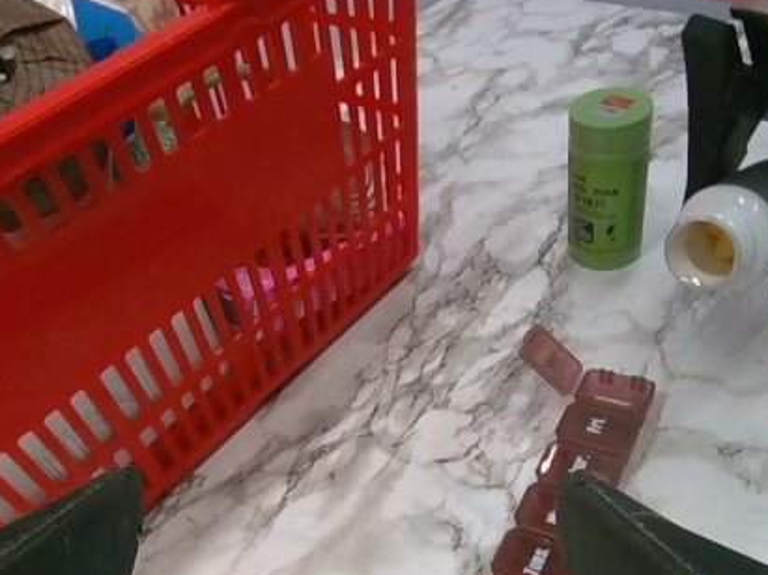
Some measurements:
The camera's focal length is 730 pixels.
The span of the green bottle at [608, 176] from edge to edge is 4.8 centimetres.
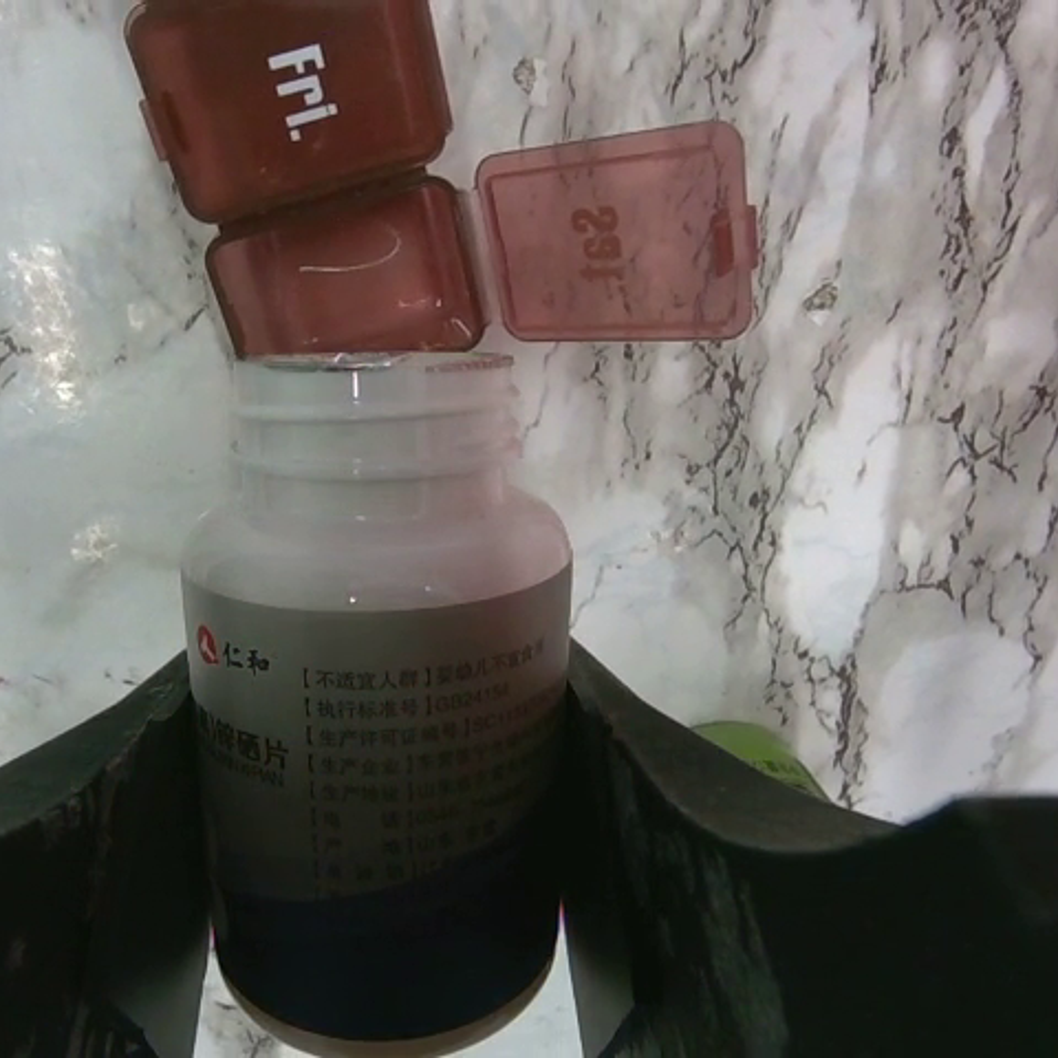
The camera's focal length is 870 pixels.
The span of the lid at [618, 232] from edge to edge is 3.8 centimetres.
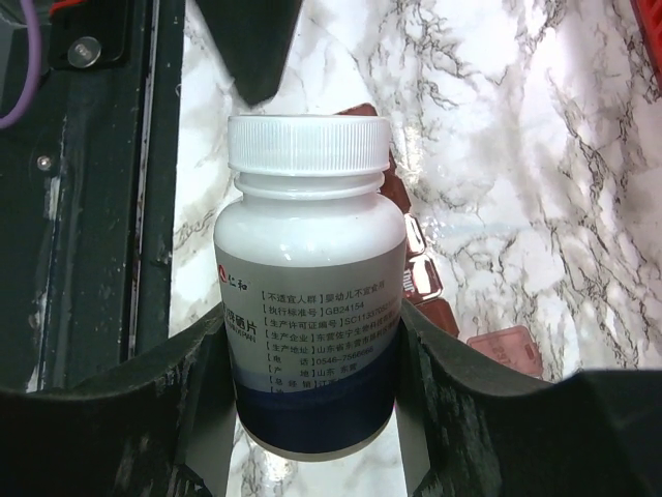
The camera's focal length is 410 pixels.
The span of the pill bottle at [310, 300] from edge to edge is 4.6 centimetres.
